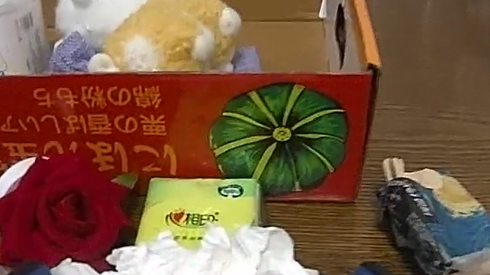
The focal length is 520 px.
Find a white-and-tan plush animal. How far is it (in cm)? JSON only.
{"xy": [155, 33], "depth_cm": 25.5}
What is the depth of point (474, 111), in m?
0.300
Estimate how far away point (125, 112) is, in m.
0.224
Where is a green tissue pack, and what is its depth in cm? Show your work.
Position in the image: (200, 211)
Opposite edges: (141, 212), (261, 213)
Size in pixels = sqrt((261 - 141)^2 + (213 - 212)^2) = 120 px
Real size: about 5.1 cm
Depth = focal length * real size / size in pixels = 520 * 5.1 / 120 = 22.1 cm
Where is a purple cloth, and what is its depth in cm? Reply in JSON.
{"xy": [71, 54], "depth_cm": 29.5}
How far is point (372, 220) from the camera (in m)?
0.231
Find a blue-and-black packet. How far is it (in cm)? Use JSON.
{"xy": [445, 225], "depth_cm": 19.3}
